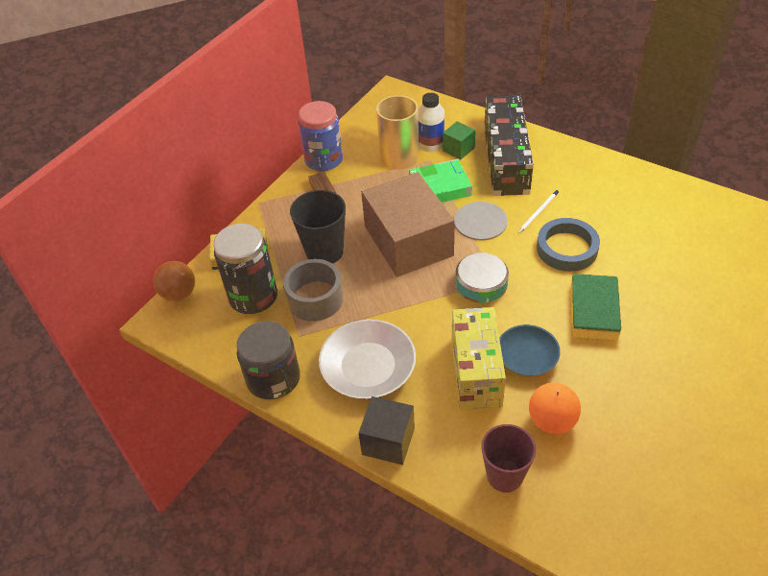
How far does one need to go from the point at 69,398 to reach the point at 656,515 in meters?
1.805

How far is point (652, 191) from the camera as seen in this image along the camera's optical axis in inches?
56.15

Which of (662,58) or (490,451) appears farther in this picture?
(662,58)

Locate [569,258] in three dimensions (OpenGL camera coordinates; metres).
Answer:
(0.304, 0.048, -1.299)

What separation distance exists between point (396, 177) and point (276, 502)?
3.306ft

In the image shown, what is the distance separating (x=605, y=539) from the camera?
1.015m

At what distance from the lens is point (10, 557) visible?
200.9 centimetres

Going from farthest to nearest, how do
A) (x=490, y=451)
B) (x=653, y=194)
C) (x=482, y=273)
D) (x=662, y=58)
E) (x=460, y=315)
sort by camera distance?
(x=662, y=58) > (x=653, y=194) > (x=482, y=273) > (x=460, y=315) > (x=490, y=451)

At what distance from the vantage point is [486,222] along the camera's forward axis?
1391 millimetres

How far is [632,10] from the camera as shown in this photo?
3.505 metres

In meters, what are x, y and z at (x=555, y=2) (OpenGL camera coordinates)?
(0.772, 1.287, -3.580)

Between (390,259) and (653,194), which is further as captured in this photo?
(653,194)

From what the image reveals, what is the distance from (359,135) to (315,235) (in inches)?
14.65

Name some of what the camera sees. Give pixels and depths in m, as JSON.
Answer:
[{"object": "ball", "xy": [174, 280], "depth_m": 1.269}, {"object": "box", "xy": [508, 146], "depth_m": 1.417}]

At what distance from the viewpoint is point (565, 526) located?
102.9cm

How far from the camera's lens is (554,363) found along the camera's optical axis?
1172 mm

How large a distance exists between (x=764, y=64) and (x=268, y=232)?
2609 mm

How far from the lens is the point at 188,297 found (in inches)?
52.04
